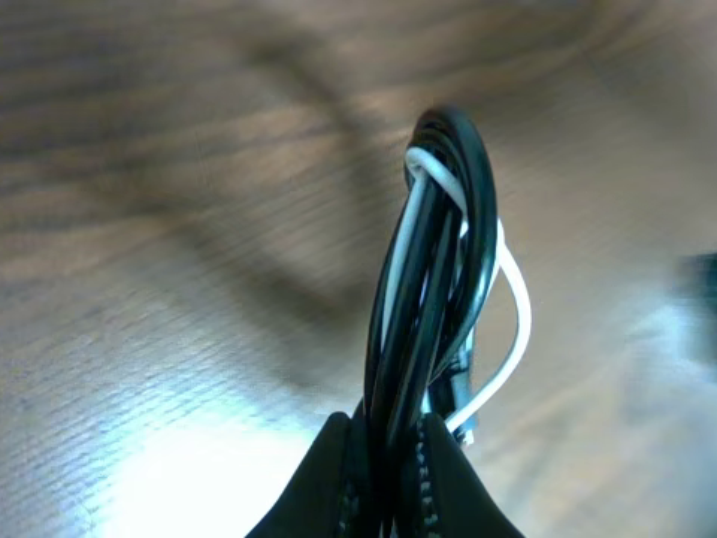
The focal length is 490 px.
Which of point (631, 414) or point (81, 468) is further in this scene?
point (631, 414)

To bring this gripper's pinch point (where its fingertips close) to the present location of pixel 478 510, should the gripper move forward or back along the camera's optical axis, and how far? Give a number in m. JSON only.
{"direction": "back", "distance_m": 0.036}

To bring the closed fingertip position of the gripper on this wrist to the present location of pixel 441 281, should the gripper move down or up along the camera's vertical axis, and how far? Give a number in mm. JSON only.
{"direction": "up", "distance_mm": 31}

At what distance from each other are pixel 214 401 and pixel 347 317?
0.219 ft

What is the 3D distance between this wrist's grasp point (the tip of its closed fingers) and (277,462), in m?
0.133

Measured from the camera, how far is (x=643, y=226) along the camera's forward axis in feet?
1.008

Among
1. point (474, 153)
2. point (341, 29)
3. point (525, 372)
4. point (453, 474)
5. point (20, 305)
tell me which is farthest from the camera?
point (525, 372)

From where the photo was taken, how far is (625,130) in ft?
0.988

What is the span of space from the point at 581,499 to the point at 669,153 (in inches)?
9.28

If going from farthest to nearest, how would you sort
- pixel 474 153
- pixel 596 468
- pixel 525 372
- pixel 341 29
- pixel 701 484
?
pixel 701 484 → pixel 596 468 → pixel 525 372 → pixel 341 29 → pixel 474 153

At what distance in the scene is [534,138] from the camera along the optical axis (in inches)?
10.64

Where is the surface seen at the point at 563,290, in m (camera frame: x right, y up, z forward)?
(0.122, -0.013, 0.279)

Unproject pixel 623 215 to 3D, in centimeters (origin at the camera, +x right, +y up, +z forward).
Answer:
(17.0, 3.4, 30.0)

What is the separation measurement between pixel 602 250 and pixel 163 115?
25.3 centimetres

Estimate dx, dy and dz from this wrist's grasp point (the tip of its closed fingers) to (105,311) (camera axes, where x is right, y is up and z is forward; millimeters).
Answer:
(-100, 18, 92)

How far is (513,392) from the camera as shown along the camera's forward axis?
263 millimetres

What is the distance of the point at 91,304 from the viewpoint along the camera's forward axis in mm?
186

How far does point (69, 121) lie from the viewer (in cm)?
18.4

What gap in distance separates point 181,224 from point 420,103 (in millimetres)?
128

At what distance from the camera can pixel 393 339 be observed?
9.0 cm

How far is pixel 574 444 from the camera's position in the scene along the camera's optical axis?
28.1cm

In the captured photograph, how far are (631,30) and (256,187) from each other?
10.61 inches

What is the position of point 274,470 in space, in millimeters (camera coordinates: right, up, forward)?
(-36, -87, 211)

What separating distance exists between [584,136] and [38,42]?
10.79 inches

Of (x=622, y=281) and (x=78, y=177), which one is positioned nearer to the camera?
(x=78, y=177)

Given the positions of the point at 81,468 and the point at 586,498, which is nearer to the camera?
the point at 81,468

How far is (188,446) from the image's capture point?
0.651 ft
